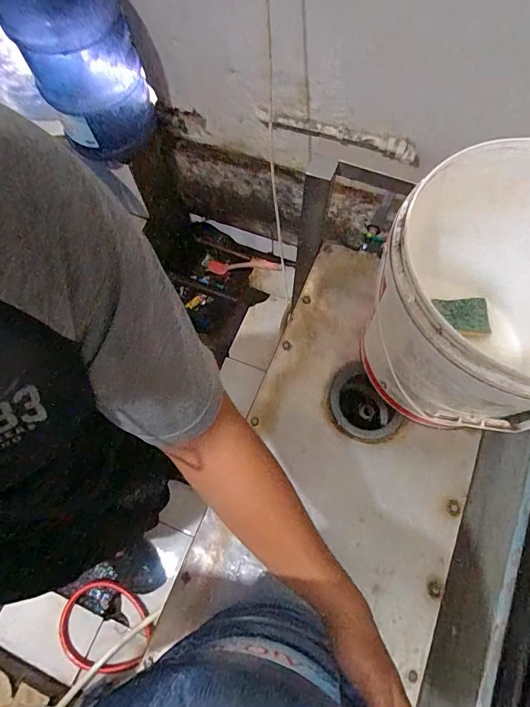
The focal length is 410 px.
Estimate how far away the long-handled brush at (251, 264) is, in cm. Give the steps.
Opposite edges: (206, 267), (282, 264)
Real size across the line of sight ≈ 30.9 cm
Size in pixels = √((282 - 206)² + (267 - 264)²) = 76 px
Distance = focal length · real size / size in pixels = 410 · 30.9 / 76 = 166.7 cm
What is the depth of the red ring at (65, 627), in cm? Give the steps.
Opposite edges: (105, 579), (105, 674)
Real size across the line of sight ≈ 27.6 cm
Size in pixels = 674 - 579 = 95 px
Distance = focal length · real size / size in pixels = 410 · 27.6 / 95 = 119.1 cm
